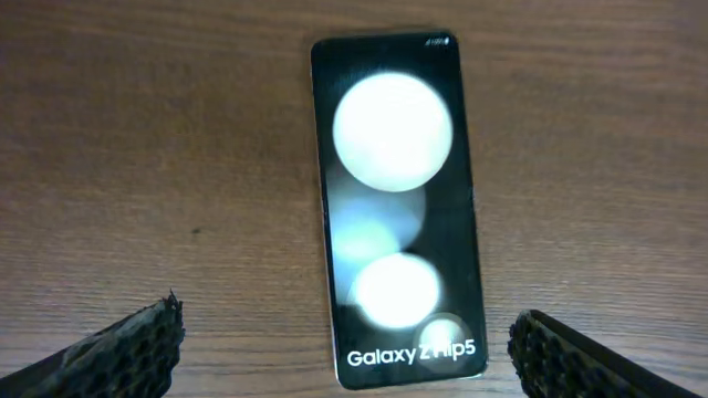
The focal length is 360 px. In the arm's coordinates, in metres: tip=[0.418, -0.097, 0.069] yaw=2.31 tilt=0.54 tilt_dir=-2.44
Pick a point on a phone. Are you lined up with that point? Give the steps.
Phone: pixel (409, 332)
Where the gripper would land: (348, 284)
Gap right in the image ≈ 0.030 m
Gap up in the image ≈ -0.022 m
Image right, in the arm's axes = (cos(yaw), sin(yaw)) = (cos(2.31), sin(2.31)) = (-0.674, 0.739)
Image up, in the arm's axes = (-sin(yaw), cos(yaw)) = (-0.739, -0.674)
Move = gap right · image right + gap up · image up = 0.030 · (-0.674, 0.739) + (-0.022) · (-0.739, -0.674) = (-0.004, 0.037) m
Target = tip + move = (0.418, -0.097) + (-0.004, 0.037) = (0.414, -0.060) m
Length of the move = √((-0.004)² + 0.037²) = 0.037 m
Lined up (within 0.02 m)? 0.037 ≥ 0.02, so no
